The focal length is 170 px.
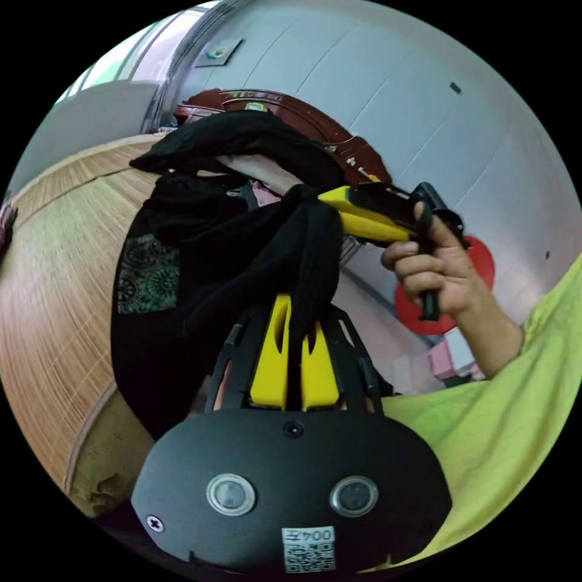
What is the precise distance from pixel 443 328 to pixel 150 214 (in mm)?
2719

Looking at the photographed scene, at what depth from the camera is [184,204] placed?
423mm

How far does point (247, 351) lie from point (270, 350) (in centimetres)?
1.1

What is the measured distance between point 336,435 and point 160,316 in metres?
0.332

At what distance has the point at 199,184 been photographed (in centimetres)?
54.9

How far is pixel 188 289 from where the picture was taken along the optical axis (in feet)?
1.024

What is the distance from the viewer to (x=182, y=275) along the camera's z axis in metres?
0.321

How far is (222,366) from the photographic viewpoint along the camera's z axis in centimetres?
7.0

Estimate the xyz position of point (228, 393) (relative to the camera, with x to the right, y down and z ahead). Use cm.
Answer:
(-2.6, 3.9, 6.0)

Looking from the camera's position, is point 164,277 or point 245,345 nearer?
point 245,345

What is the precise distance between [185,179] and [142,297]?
56.5 centimetres

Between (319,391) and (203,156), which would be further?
(203,156)

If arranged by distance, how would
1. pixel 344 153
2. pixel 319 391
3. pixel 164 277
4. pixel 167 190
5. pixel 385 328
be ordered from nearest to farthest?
pixel 319 391
pixel 164 277
pixel 167 190
pixel 344 153
pixel 385 328

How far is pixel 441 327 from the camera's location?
1.630 metres

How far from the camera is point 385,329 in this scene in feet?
5.670

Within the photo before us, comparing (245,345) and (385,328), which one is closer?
(245,345)

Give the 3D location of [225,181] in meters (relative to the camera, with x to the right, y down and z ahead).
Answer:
(-0.287, -0.496, 0.606)

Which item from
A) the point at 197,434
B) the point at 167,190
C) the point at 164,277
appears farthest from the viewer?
the point at 167,190

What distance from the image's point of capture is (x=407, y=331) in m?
1.861

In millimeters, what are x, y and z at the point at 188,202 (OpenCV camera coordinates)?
(-327, -295, 431)

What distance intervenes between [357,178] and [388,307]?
4.905 ft

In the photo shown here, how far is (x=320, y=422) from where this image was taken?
0.156 ft

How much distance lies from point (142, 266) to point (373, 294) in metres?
2.043
